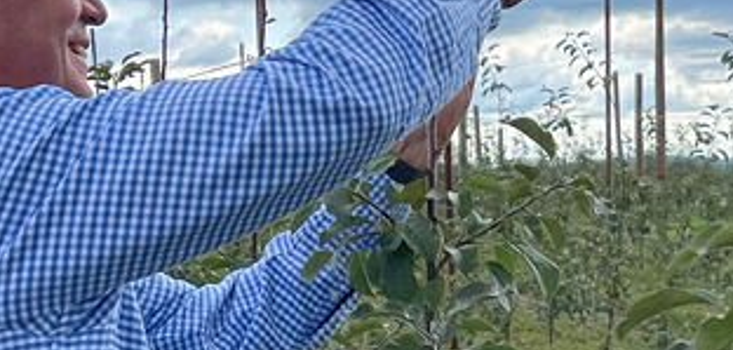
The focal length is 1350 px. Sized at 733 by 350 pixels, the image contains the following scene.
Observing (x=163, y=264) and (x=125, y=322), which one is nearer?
(x=163, y=264)

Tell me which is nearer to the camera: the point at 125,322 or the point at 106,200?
the point at 106,200

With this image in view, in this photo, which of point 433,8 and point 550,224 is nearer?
point 433,8

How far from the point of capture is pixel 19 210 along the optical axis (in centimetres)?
132

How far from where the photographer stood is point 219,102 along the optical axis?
125 centimetres

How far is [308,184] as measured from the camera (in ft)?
4.20

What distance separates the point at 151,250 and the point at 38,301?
135 mm

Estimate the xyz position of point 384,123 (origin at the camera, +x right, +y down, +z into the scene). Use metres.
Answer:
(0.02, -0.05, 1.24)

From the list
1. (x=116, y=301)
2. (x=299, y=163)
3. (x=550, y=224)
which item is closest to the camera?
(x=299, y=163)

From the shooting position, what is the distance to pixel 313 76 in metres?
1.24

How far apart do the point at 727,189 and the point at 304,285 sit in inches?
286

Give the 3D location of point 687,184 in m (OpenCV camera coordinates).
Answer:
(2.18, 0.06, 9.16)

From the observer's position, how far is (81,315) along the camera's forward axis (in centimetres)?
140

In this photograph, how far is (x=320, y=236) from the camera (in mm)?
1809

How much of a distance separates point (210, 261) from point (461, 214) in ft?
3.96

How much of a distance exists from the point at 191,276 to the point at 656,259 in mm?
4755

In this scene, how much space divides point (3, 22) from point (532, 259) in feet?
2.43

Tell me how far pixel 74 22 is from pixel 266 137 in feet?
1.45

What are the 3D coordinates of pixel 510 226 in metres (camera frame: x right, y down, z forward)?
(0.21, 0.07, 1.96)

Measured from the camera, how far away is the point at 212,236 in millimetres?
1313

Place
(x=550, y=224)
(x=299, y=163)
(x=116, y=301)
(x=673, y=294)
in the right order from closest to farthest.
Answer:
(x=673, y=294)
(x=299, y=163)
(x=116, y=301)
(x=550, y=224)

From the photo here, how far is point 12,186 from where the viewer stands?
1.31 metres

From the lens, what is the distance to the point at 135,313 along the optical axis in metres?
1.65
